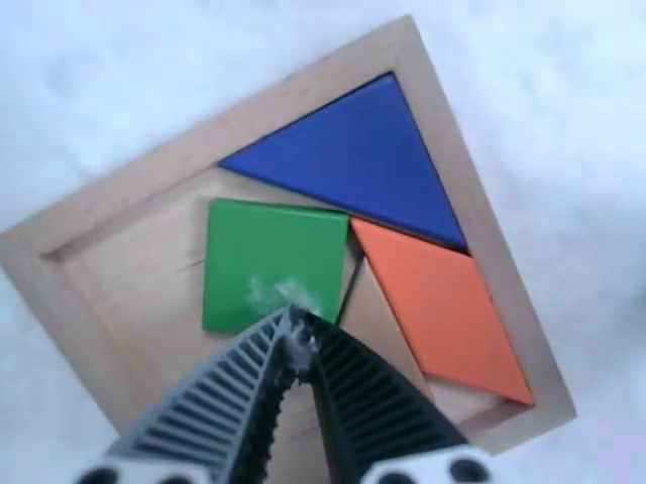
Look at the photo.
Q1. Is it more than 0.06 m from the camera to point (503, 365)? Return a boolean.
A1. True

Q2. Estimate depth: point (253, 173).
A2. Roughly 0.113 m.

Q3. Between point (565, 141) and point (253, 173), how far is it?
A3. Roughly 0.083 m.

